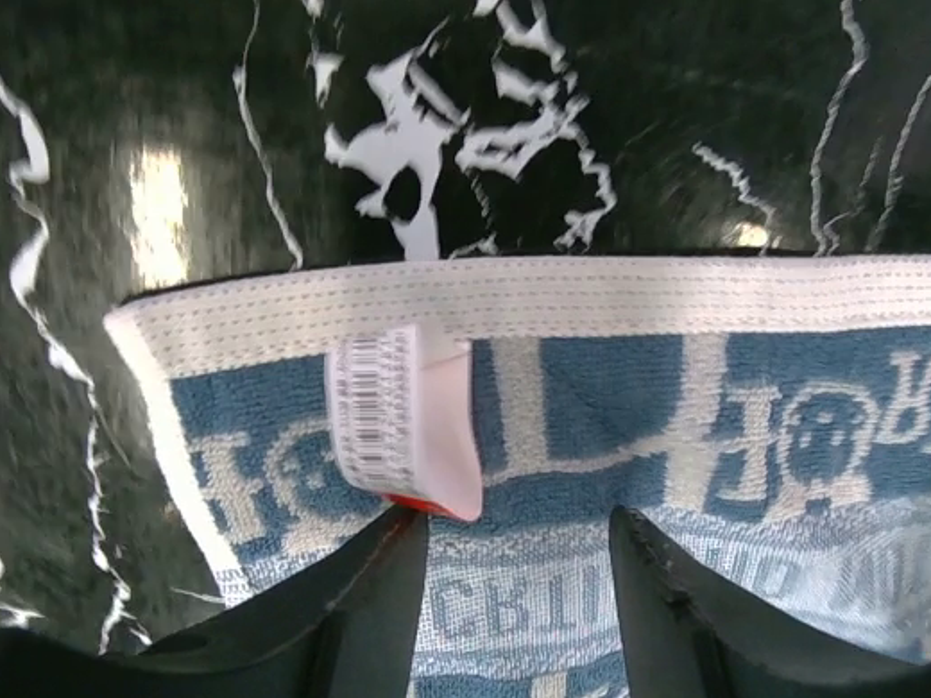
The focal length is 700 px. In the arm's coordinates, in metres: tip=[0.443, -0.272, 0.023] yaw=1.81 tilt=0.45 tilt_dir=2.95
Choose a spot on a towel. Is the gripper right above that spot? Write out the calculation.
Towel: pixel (856, 432)
Going straight down, the gripper lands at: (513, 504)
Gap right in the image ≈ 0.080 m
Gap up in the image ≈ 0.012 m
Image right, in the arm's axes = (cos(yaw), sin(yaw)) = (cos(1.81), sin(1.81)) = (-0.237, 0.972)
Image up, in the arm's axes = (-sin(yaw), cos(yaw)) = (-0.972, -0.237)
Move = gap right × image right + gap up × image up = 0.080 × (-0.237, 0.972) + 0.012 × (-0.972, -0.237) = (-0.031, 0.075) m
New position = tip + move = (0.443, -0.272) + (-0.031, 0.075) = (0.412, -0.197) m
Distance to move = √((-0.031)² + 0.075²) = 0.081 m
Lined up (within 0.02 m)? 0.081 ≥ 0.02, so no
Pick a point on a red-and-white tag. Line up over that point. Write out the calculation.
Red-and-white tag: pixel (400, 403)
Going straight down, the gripper lands at: (513, 504)
Gap right in the image ≈ -0.022 m
Gap up in the image ≈ 0.030 m
Image right, in the arm's axes = (cos(yaw), sin(yaw)) = (cos(1.81), sin(1.81)) = (-0.237, 0.972)
Image up, in the arm's axes = (-sin(yaw), cos(yaw)) = (-0.972, -0.237)
Move = gap right × image right + gap up × image up = -0.022 × (-0.237, 0.972) + 0.030 × (-0.972, -0.237) = (-0.024, -0.028) m
New position = tip + move = (0.443, -0.272) + (-0.024, -0.028) = (0.419, -0.300) m
Distance to move = √((-0.024)² + (-0.028)²) = 0.037 m
Lined up already (within 0.02 m)? 0.037 ≥ 0.02, so no
